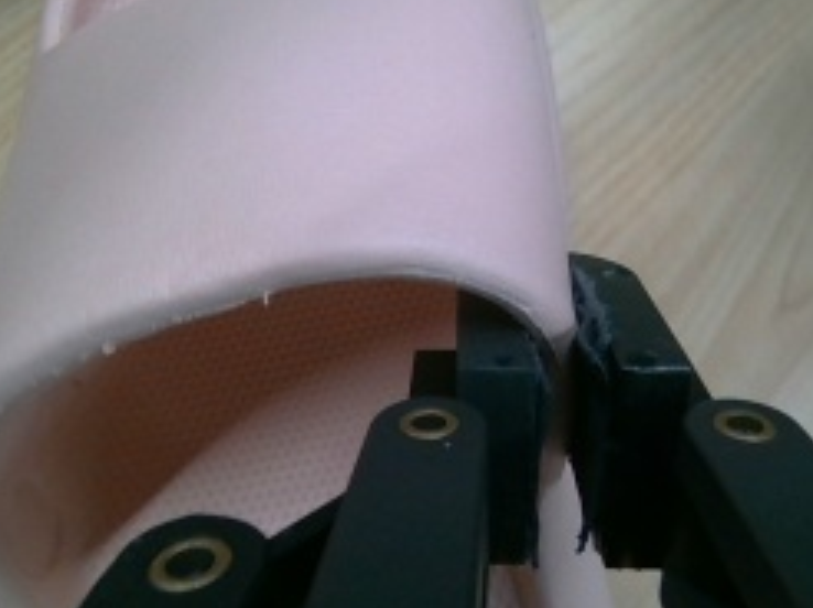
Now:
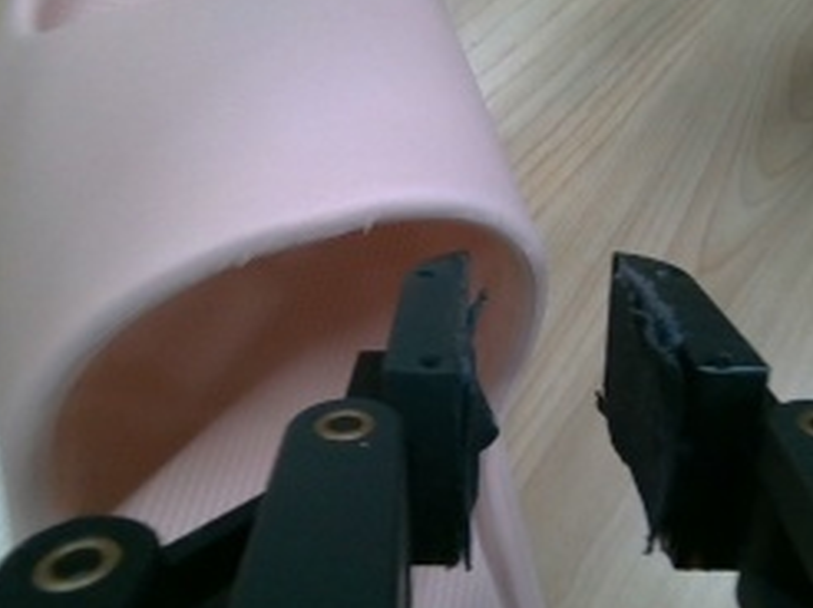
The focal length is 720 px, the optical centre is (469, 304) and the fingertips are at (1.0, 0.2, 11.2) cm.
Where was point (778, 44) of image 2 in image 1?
out of view
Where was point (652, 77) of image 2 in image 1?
[741, 91]
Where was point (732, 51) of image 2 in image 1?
out of view
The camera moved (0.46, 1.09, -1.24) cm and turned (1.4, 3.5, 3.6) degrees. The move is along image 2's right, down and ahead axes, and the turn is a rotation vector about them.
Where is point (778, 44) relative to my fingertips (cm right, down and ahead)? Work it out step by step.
In image 1: out of view, so can't triangulate
Estimated depth ≈ 25.3 cm
Right of the camera = (x - centre x) · depth / focal length = (778 - 469) · 25.3 / 720 = 10.9 cm
Down from the camera = (y - centre y) · depth / focal length = (44 - 304) · 25.3 / 720 = -9.1 cm
Offset = (right, down, depth) - fingertips = (10.9, -9.1, 25.3) - (1.0, 0.2, 11.2) = (9.9, -9.3, 14.1) cm
Between the fingers? no
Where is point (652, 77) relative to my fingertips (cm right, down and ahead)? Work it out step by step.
In image 1: (741, 91)
Lens distortion: small
With the camera's turn undone = (741, 91) rotated by (-1.4, -3.5, -3.6) degrees = (677, 99)
Shift in x = 677 - 652 = 25 px
Pixels from centre = 677 - 469 = 208 px
Depth = (focal length · move right - pixels from centre · move ahead) / shift = (720 · 0.46 - 208 · (-1.24)) / 25 = (331.2 - (-257.92)) / 25 = 589.12 / 25 = 23.6 cm
Right of the camera = (x - centre x) · depth / focal length = (652 - 469) · 23.6 / 720 = 6.0 cm
Down from the camera = (y - centre y) · depth / focal length = (77 - 304) · 23.6 / 720 = -7.4 cm
Offset = (right, down, depth) - fingertips = (6.0, -7.4, 23.6) - (1.0, 0.2, 11.2) = (5.0, -7.6, 12.4) cm
Between the fingers? no
